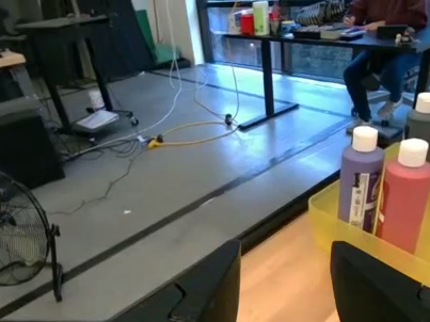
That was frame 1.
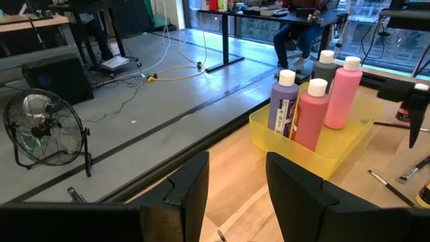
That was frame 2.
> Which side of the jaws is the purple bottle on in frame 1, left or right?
right
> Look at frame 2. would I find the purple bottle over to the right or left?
right
